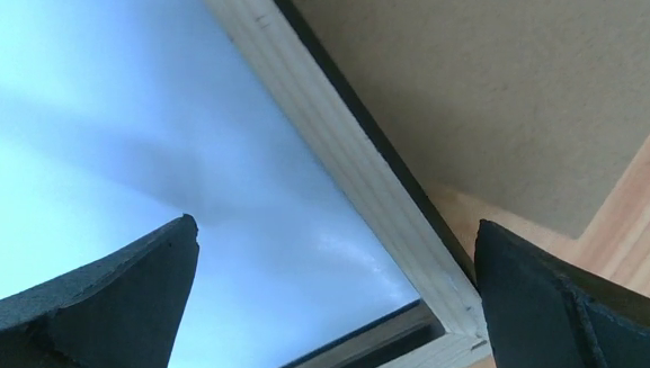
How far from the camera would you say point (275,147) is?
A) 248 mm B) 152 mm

B

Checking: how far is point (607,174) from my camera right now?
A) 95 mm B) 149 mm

B

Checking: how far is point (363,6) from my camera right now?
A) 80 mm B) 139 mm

B

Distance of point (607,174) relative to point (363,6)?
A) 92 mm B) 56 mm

A

